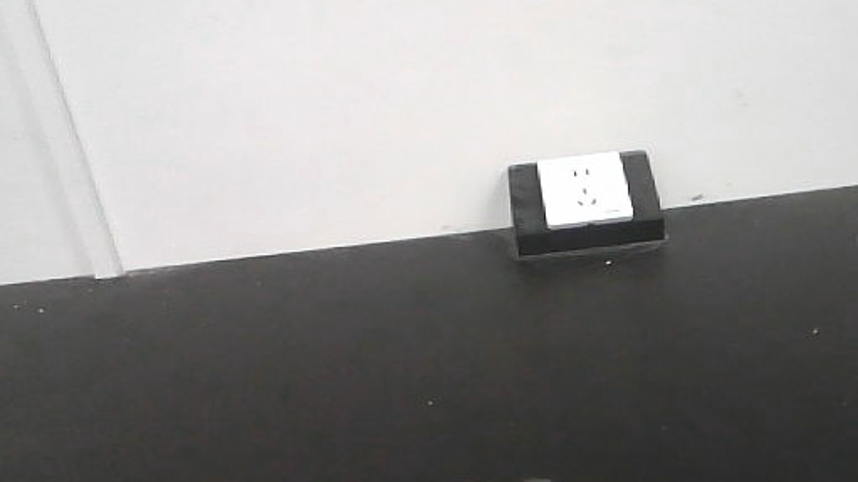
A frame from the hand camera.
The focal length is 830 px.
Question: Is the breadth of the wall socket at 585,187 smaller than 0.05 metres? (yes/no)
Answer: no

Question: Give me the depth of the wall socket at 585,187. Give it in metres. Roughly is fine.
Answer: It's 0.83 metres away.

